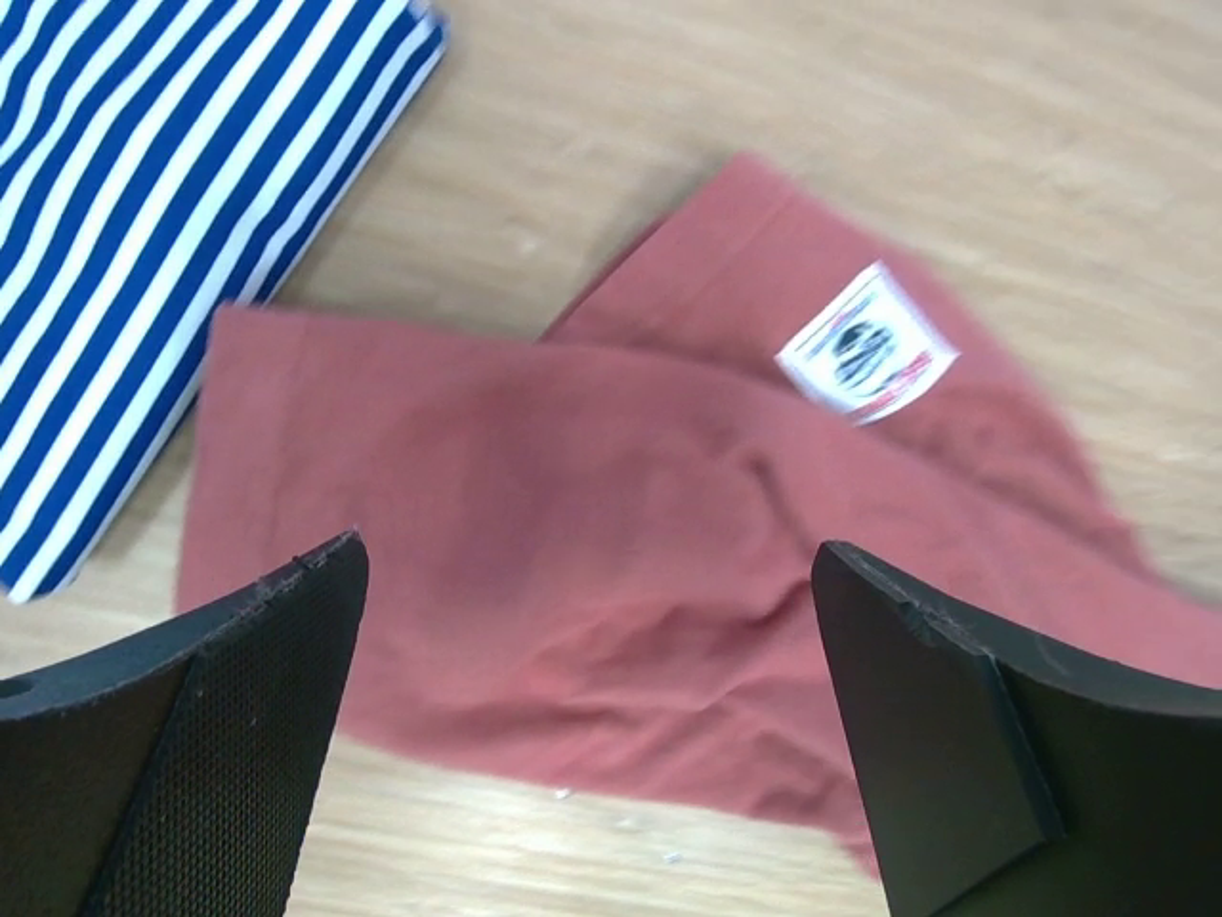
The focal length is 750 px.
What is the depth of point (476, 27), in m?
0.224
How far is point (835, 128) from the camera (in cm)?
24.5
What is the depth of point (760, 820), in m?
0.256
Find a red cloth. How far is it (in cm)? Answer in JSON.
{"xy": [596, 507], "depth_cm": 24.0}
